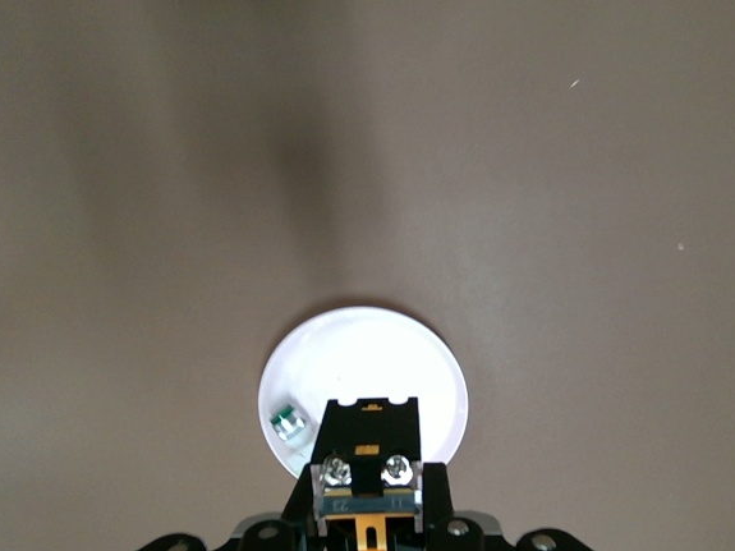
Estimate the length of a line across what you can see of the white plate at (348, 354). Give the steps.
Actual span ≈ 18.0 cm
Edge pixels: (259, 397), (463, 378)
Span in the image = √((463 − 259)² + (397 − 378)²) = 205 px
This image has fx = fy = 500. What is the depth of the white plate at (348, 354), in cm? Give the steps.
Depth = focal length × actual span / span in the image = 500 × 18.0 / 205 = 43.9 cm
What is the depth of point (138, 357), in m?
0.436
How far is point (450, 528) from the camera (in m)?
0.116
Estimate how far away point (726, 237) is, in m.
0.425
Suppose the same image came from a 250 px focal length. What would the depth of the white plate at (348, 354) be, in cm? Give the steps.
Depth = focal length × actual span / span in the image = 250 × 18.0 / 205 = 22.0 cm
